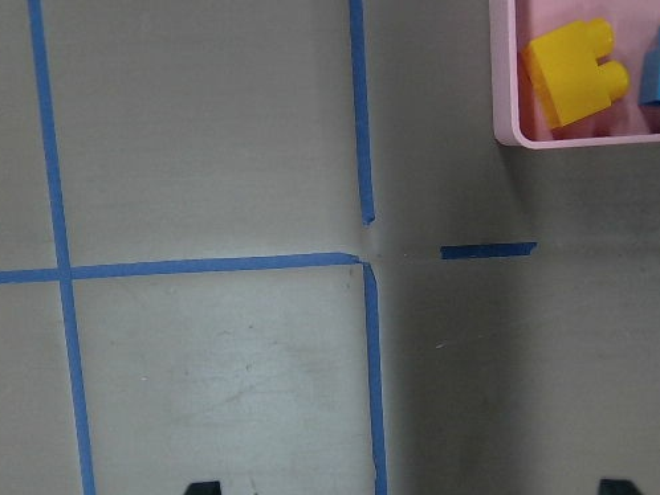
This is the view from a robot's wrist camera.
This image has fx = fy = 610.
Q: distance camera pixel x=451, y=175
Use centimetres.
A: 46.7 centimetres
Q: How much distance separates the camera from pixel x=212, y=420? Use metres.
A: 0.499 metres
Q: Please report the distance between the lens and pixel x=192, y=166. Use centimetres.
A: 48.1 centimetres
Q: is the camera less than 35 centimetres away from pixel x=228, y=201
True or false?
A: false
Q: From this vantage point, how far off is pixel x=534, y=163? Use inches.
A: 18.2 inches
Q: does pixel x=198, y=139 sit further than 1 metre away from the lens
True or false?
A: false
